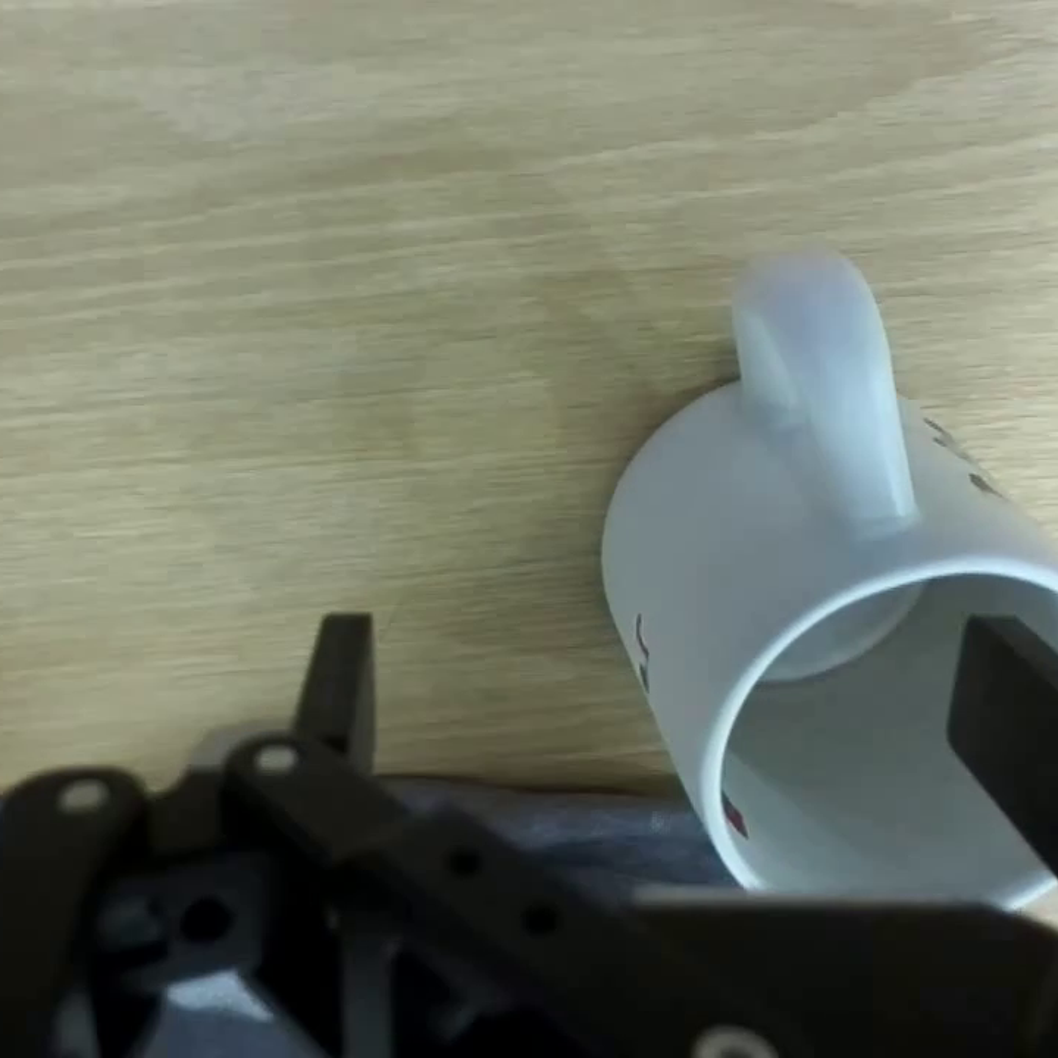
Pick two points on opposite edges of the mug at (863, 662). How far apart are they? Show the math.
Physical size ~ 13.1 cm
Edge pixels: (672, 416), (1042, 892)
Size in pixels = sqrt((1042 - 672)**2 + (892 - 416)**2) = 603 px
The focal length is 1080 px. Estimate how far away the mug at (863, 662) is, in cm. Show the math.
Depth = focal length * physical size / size in pixels = 1080 * 13.1 / 603 = 23.5 cm
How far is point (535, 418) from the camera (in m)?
0.283
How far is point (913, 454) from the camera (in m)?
0.226
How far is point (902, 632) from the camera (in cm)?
29.5
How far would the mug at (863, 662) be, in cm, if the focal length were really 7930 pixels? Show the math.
Depth = focal length * physical size / size in pixels = 7930 * 13.1 / 603 = 172.3 cm
